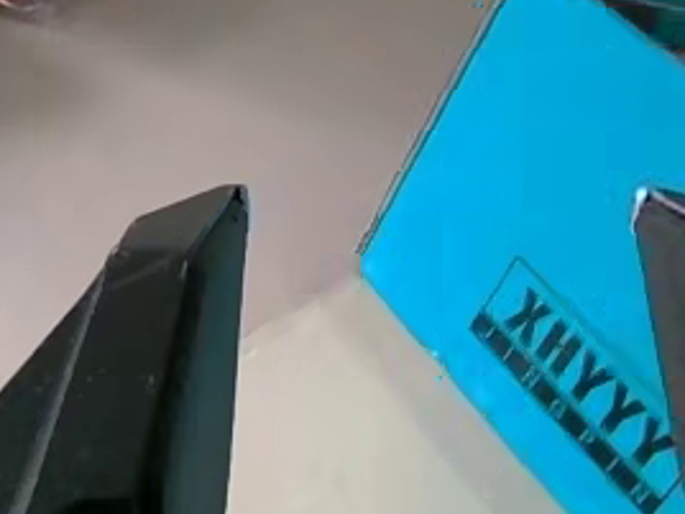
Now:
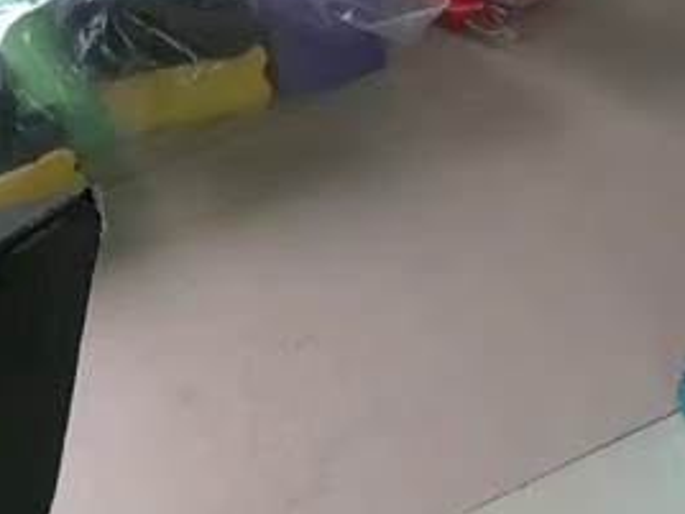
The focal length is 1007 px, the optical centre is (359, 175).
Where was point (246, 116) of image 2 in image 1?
out of view
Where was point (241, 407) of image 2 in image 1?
out of view
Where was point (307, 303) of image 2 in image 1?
out of view
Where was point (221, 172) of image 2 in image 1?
out of view
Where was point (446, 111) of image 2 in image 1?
out of view
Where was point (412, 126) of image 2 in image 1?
out of view
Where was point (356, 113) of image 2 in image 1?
out of view
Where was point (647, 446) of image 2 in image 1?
hidden
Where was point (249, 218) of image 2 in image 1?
out of view
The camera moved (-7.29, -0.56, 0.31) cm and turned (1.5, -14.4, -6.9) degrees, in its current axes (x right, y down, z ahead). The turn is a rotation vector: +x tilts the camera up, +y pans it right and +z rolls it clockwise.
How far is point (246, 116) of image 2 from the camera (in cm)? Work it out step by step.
In image 1: out of view, so can't triangulate
Depth ≈ 37.5 cm
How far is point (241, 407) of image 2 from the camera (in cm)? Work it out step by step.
In image 1: out of view, so can't triangulate
Depth ≈ 28.9 cm
